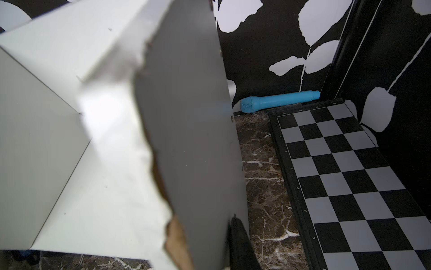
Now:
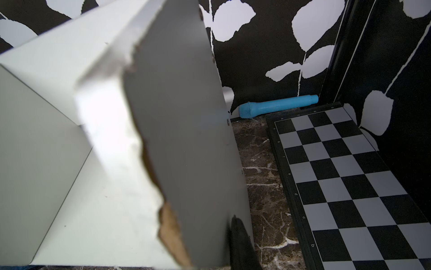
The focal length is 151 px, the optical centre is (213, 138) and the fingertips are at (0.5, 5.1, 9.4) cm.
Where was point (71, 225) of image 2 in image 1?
[70, 213]
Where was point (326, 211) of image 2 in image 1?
[327, 205]
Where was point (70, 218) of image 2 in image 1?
[70, 206]
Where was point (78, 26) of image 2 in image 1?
[78, 10]
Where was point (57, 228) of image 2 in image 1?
[57, 215]
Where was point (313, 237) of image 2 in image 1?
[314, 230]
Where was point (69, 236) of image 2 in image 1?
[68, 224]
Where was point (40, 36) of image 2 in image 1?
[38, 19]
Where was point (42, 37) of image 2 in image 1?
[39, 20]
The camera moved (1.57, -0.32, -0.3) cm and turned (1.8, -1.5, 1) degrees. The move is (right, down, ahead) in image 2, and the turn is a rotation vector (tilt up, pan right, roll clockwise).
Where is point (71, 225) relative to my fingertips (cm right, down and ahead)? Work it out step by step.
Match in image 1: (70, 213)
Lens distortion: small
Without the rotation = (70, 213) rotated by (-1.8, 1.5, -1) degrees = (76, 220)
Shift in x = 76 − 71 = 5 px, too small to triangulate
Depth by eye ≈ 16.7 cm
Right of the camera ≈ -15.8 cm
Down from the camera ≈ 9.0 cm
Offset = (right, down, depth) − fingertips = (-15.8, 9.0, 16.7) − (0.5, 5.1, 9.4) = (-16.3, 3.9, 7.3) cm
If I closed now, would that point be between the fingertips? no
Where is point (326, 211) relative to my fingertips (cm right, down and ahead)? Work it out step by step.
Match in image 1: (327, 205)
Lens distortion: small
Without the rotation = (327, 205) rotated by (-1.8, 1.5, -1) degrees = (336, 210)
Shift in x = 336 − 326 = 10 px
Pixels from centre = 336 − 213 = 123 px
Depth = (focal length × move right − pixels from centre × move ahead) ÷ shift = (151 × 1.57 − 123 × (-0.3)) ÷ 10 = (237.07 − (-36.9)) ÷ 10 = 273.97 ÷ 10 = 27.4 cm
Right of the camera ≈ 20.7 cm
Down from the camera ≈ 12.3 cm
Offset = (right, down, depth) − fingertips = (20.7, 12.3, 27.4) − (0.5, 5.1, 9.4) = (20.2, 7.2, 18.0) cm
If I closed now, would that point be between the fingertips? no
